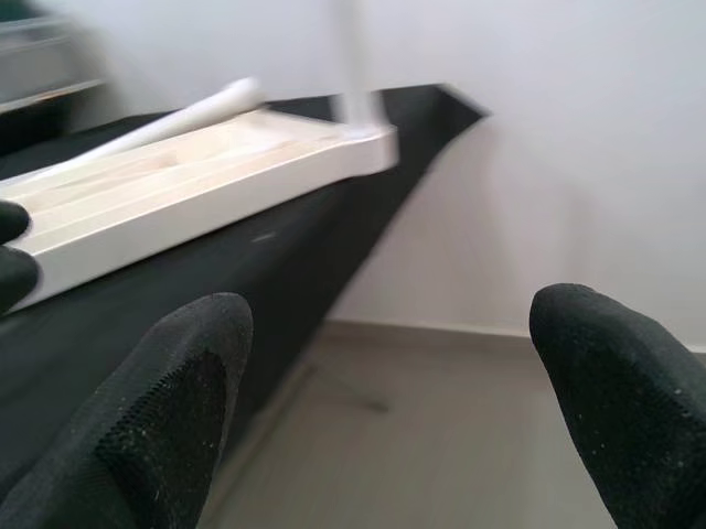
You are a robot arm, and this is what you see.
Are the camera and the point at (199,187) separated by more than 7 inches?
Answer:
Yep.
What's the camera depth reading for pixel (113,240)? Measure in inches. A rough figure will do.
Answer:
Approximately 14 inches.
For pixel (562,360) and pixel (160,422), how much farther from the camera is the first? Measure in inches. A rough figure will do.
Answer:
Approximately 1 inch.
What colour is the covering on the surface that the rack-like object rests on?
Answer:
It is black.
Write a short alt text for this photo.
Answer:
A pale rack-like object rests on a dark-covered surface beside a plain wall, seen between two dark gripper fingers.
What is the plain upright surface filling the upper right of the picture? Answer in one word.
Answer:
Wall
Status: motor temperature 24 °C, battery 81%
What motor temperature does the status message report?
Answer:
24 °C
